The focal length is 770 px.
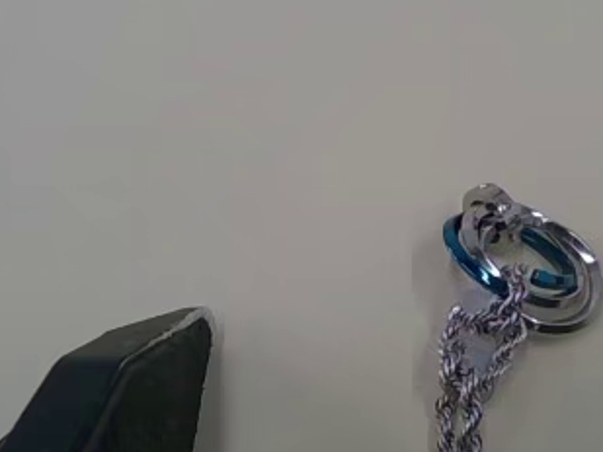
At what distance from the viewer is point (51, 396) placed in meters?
0.07

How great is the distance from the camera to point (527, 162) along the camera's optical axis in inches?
4.97

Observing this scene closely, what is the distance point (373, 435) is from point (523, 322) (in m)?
0.03

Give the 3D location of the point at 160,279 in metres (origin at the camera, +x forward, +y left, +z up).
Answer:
(0.115, 0.020, -0.008)

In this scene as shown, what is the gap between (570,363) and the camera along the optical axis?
10.1cm

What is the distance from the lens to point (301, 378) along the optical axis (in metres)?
0.10

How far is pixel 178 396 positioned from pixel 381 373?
1.04 inches

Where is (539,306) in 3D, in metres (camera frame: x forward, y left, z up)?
(0.105, -0.033, -0.011)

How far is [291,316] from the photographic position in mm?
109

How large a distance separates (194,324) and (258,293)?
0.01m

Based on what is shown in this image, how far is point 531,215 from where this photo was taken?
116 millimetres

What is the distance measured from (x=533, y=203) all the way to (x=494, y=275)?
18mm

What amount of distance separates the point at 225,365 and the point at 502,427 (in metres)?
0.04

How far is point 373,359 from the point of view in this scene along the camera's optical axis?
0.10m

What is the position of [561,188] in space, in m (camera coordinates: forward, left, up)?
(0.122, -0.042, 0.006)

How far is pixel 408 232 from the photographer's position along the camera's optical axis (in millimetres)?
118

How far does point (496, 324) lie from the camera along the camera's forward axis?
104 mm
